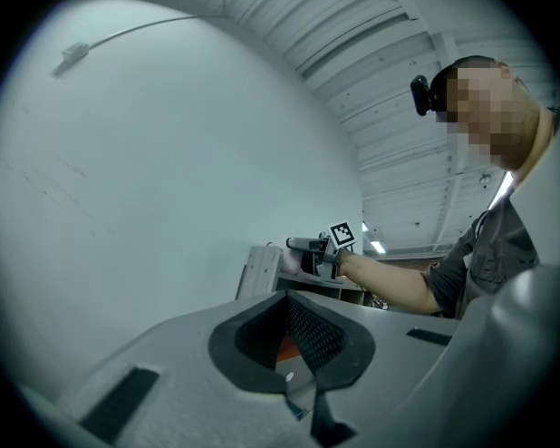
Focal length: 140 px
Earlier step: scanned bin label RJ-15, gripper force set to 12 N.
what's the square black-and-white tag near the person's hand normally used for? visual tracking or pose estimation
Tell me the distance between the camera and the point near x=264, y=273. The depth is 0.304 metres.
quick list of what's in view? A person with a head-mounted device, a handheld device with a square marker, black gripper jaws, a plain wall, and a ceiling with lights.
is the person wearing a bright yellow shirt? No, the shirt is dark grey.
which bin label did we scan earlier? RJ-15
